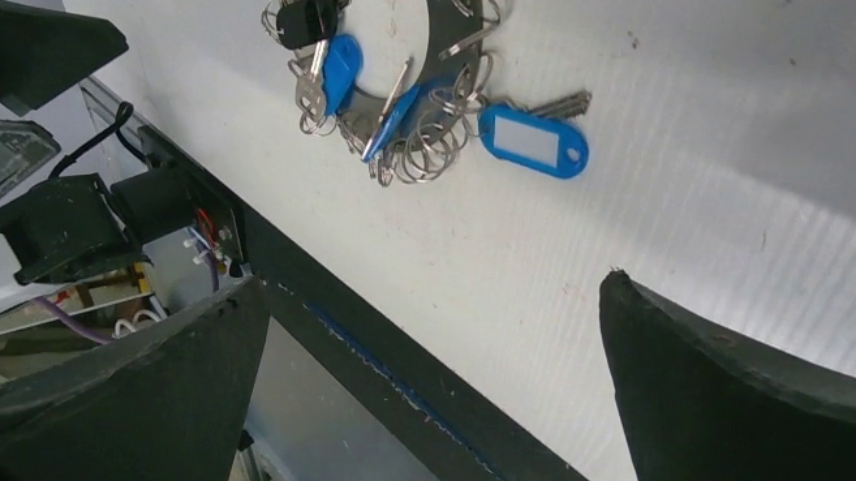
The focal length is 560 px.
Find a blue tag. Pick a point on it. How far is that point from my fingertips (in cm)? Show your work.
Where the fingertips would meet: pixel (432, 284), depth ~ 14.9 cm
Blue tag: pixel (541, 144), depth ~ 21.4 cm
Ahead = object depth - fingertip depth = 21.4 - 14.9 = 6.5 cm
Right of the fingertips ~ 4.1 cm
Down from the fingertips ~ -4.6 cm
Total distance = sqrt(ahead**2 + right**2 + down**2) = sqrt(6.5**2 + 4.1**2 + (-4.6)**2) = 9.0 cm
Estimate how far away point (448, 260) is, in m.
0.29
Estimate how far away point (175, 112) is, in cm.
49.9
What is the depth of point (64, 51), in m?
0.26
